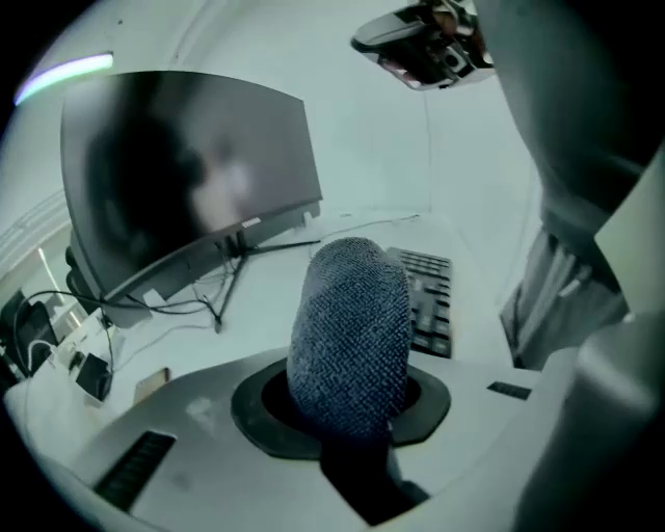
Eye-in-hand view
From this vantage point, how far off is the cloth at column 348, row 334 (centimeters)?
6.0 cm
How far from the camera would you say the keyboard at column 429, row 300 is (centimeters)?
17.2 cm
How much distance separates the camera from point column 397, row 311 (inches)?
2.5 in
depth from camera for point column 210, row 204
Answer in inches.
9.2 in
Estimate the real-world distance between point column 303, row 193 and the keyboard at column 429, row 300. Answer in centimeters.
44.1 cm
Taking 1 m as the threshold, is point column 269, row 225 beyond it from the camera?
No
